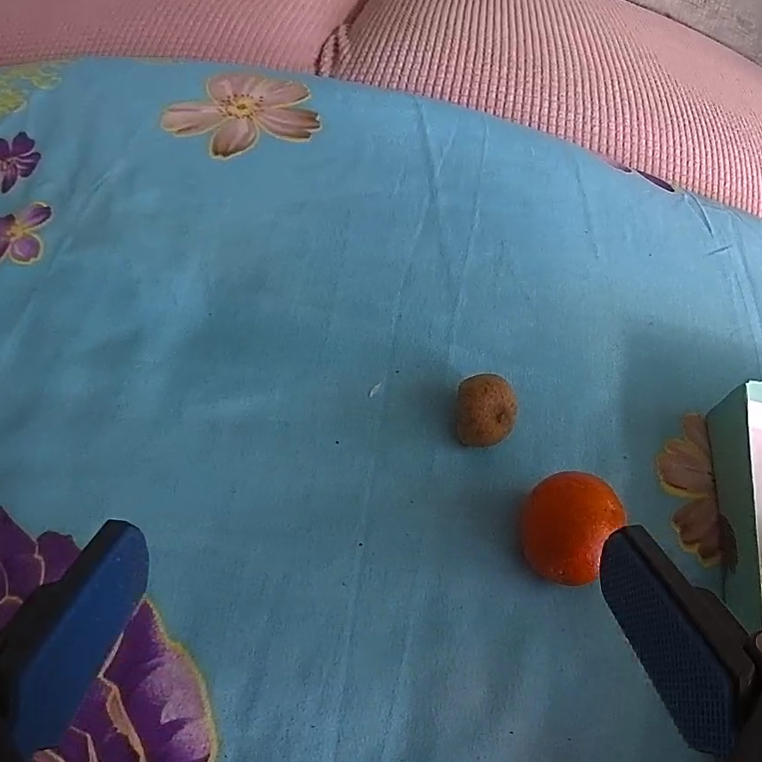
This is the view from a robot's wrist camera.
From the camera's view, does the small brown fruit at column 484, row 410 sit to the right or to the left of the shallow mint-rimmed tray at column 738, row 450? Left
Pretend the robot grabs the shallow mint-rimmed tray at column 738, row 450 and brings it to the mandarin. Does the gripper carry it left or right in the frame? Left
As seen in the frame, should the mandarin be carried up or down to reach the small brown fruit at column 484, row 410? Up
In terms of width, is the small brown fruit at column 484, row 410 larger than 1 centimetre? Yes
